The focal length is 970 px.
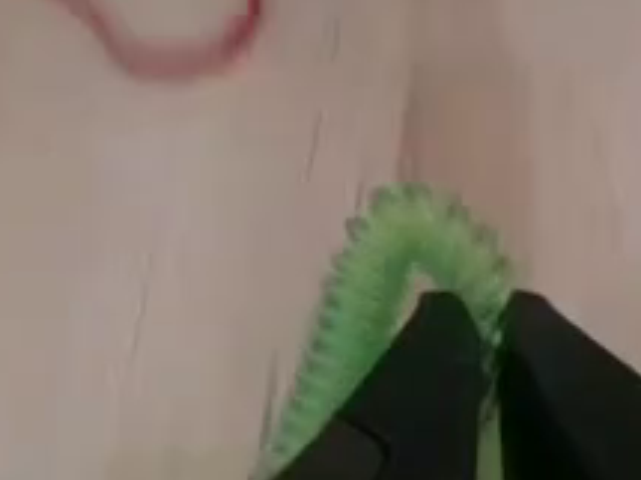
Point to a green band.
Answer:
(386, 257)

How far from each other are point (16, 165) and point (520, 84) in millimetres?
90

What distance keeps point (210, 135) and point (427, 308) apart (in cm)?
8.0

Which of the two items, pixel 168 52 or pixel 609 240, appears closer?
pixel 609 240

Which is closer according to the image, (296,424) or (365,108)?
(296,424)

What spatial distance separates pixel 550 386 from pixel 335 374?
0.07 m

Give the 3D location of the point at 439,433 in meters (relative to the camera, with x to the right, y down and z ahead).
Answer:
(0.009, 0.014, 0.073)

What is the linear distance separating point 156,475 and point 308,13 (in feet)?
0.29

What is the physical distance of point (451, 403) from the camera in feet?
0.26

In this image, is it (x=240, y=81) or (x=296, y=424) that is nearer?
(x=296, y=424)

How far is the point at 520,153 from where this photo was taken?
0.16m

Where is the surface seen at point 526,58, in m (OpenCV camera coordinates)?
(0.037, -0.033, 0.169)

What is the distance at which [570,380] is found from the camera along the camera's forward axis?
0.266 feet

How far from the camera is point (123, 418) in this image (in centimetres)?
14.8

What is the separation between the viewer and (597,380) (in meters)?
0.08

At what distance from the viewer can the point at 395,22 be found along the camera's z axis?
0.18m

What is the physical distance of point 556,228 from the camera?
152 millimetres

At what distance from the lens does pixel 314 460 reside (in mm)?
70
